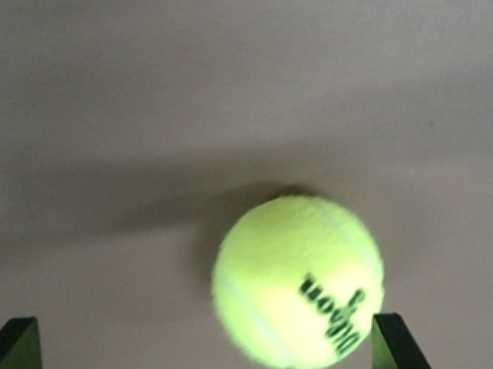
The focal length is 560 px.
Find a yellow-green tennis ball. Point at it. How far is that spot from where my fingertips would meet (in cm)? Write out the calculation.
Where the fingertips would meet: at (206, 326), depth ≈ 16.4 cm
Yellow-green tennis ball: at (296, 278), depth ≈ 19.9 cm
Ahead = object depth − fingertip depth = 19.9 − 16.4 = 3.5 cm
Right of the fingertips ≈ 2.9 cm
Down from the fingertips ≈ -0.4 cm
Distance = √(ahead² + right² + down²) = √(3.5² + 2.9² + (-0.4)²) = 4.6 cm
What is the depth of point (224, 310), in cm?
21.6
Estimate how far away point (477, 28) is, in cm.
22.2
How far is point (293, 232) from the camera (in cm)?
20.9
